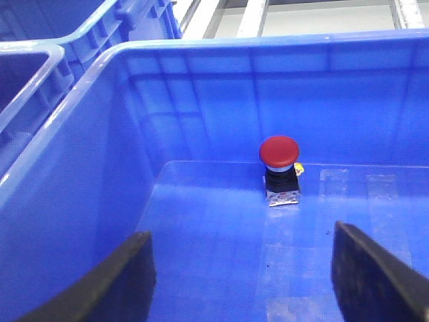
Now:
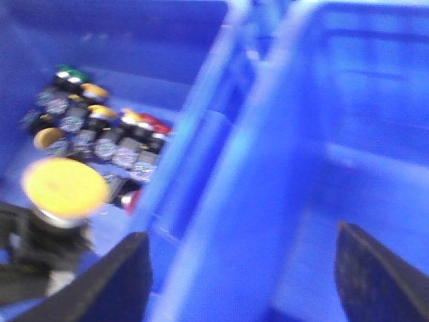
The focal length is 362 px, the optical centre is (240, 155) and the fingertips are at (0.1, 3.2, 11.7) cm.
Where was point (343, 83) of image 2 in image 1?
[157, 127]
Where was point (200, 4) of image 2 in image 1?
[23, 57]
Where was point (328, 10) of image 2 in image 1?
[131, 56]
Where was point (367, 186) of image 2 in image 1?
[182, 211]
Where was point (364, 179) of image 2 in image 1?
[179, 207]
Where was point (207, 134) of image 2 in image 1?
[12, 151]
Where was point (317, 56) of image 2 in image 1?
[128, 97]
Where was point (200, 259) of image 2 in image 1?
out of view
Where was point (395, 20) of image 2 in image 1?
[181, 61]
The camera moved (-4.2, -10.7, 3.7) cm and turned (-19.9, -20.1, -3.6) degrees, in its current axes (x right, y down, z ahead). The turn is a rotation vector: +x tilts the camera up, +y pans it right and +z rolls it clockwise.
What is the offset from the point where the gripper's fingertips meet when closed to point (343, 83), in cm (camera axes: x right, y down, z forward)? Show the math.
Match in image 1: (157, 127)
Lens distortion: small
Corrected for the turn = (157, 127) rotated by (19.9, 20.1, 3.6) degrees = (292, -10)
Parallax in y = -10 - 83 = -93 px
Pixels from centre = -10 - 155 = -165 px
Depth = (focal length * move down - pixels from centre * move ahead) / parallax = (362 * (-10.7) - (-165) * 3.7) / (-93) = (-3873.4 - (-610.5)) / (-93) = -3262.9 / (-93) = 35.1 cm
Right of the camera = (x - centre x) * depth / focal length = (343 - 240) * 35.1 / 362 = 10.0 cm
Down from the camera = (y - centre y) * depth / focal length = (83 - 155) * 35.1 / 362 = -7.0 cm
Offset = (right, down, depth) - fingertips = (10.0, -7.0, 35.1) - (0.1, 3.2, 11.7) = (9.9, -10.2, 23.4) cm
Is that point where the fingertips would close? no
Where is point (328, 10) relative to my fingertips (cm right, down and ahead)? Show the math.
Match in image 1: (131, 56)
Lens distortion: small
Corrected for the turn = (131, 56) rotated by (19.9, 20.1, 3.6) degrees = (267, -97)
Parallax in y = -97 - 10 = -107 px
Pixels from centre = -97 - 155 = -252 px
Depth = (focal length * move down - pixels from centre * move ahead) / parallax = (362 * (-10.7) - (-252) * 3.7) / (-107) = (-3873.4 - (-932.4)) / (-107) = -2941 / (-107) = 27.5 cm
Right of the camera = (x - centre x) * depth / focal length = (328 - 240) * 27.5 / 362 = 6.7 cm
Down from the camera = (y - centre y) * depth / focal length = (10 - 155) * 27.5 / 362 = -11.0 cm
Offset = (right, down, depth) - fingertips = (6.7, -11.0, 27.5) - (0.1, 3.2, 11.7) = (6.6, -14.2, 15.8) cm
Is that point where the fingertips would close? no
